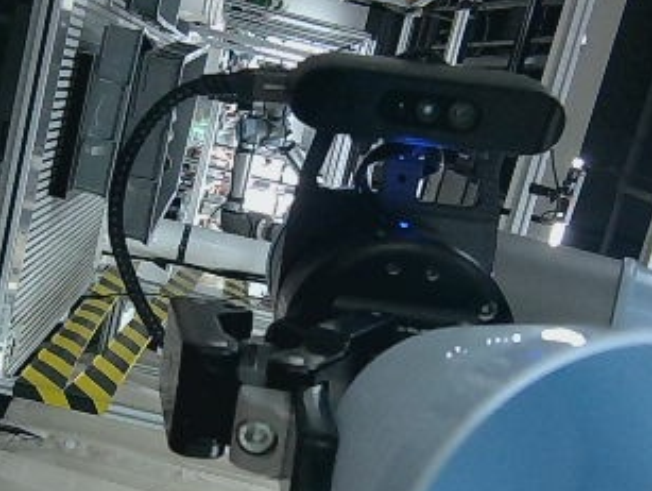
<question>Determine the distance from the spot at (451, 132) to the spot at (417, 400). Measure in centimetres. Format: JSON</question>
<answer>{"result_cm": 16.0}</answer>
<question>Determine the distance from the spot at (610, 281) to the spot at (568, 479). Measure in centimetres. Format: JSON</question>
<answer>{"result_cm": 22.9}</answer>
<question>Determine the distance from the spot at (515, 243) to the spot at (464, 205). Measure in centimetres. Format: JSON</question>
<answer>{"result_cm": 8.9}</answer>
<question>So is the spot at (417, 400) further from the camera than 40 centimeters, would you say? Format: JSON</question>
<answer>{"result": false}</answer>
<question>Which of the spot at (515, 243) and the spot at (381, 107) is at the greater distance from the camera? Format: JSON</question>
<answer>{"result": "spot at (515, 243)"}</answer>
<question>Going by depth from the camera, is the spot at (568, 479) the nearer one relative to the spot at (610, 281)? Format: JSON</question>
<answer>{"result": true}</answer>
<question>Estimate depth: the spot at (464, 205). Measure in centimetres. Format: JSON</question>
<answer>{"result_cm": 34.2}</answer>
